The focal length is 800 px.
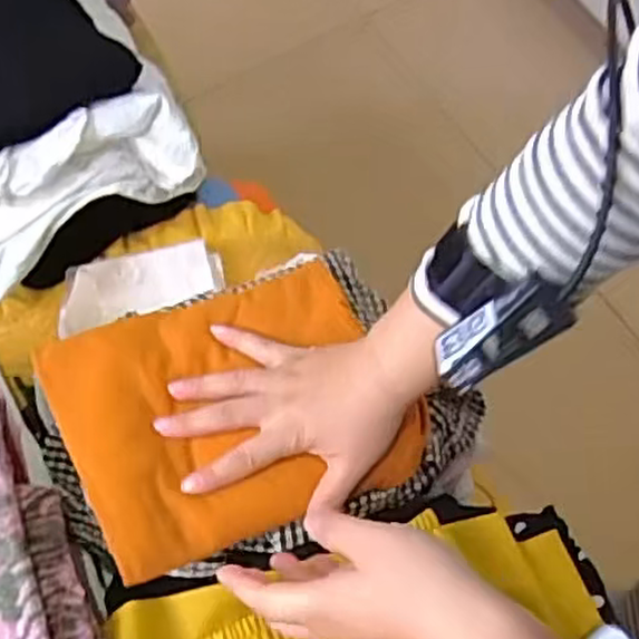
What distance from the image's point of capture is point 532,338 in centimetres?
40.0

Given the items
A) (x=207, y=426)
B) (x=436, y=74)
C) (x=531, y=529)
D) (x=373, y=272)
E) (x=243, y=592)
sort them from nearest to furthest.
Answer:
(x=243, y=592), (x=207, y=426), (x=531, y=529), (x=436, y=74), (x=373, y=272)

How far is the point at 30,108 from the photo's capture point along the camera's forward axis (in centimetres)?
69.2

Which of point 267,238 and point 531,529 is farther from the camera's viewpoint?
point 267,238

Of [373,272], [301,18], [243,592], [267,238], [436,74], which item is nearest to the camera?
[243,592]

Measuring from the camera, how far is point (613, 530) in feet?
4.276

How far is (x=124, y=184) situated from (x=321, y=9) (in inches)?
80.29

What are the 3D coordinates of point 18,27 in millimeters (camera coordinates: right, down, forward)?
(-251, -239, 700)

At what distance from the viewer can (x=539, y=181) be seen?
416 millimetres

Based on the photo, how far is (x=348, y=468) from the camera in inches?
19.57

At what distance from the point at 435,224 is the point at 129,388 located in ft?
4.888

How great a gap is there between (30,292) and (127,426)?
0.309m

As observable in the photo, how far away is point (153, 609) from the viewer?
478 mm

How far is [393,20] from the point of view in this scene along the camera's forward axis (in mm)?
1635

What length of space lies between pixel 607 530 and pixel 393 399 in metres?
0.978

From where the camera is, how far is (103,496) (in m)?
0.468

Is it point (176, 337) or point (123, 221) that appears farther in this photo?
point (123, 221)

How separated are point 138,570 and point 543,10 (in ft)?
5.187

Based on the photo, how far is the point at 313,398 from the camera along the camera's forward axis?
0.490 metres

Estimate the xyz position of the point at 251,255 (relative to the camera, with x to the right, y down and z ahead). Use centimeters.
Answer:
(-6.8, -5.9, 81.0)

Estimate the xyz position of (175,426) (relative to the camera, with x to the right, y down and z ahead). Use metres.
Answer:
(-0.092, 0.070, 0.504)

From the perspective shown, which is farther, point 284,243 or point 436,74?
point 436,74

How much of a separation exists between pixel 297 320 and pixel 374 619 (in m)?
0.241
